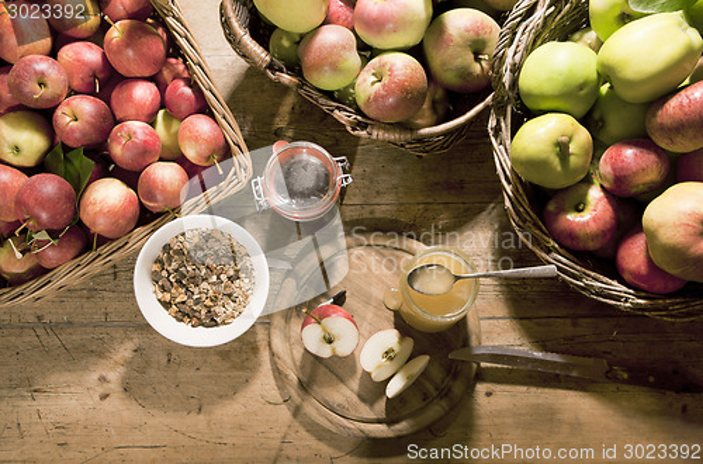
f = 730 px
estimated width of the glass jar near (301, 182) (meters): 0.087
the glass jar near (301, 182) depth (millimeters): 794
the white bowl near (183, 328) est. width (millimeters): 141
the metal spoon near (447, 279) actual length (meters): 0.153
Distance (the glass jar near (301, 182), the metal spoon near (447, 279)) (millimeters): 190
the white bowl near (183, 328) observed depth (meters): 0.769
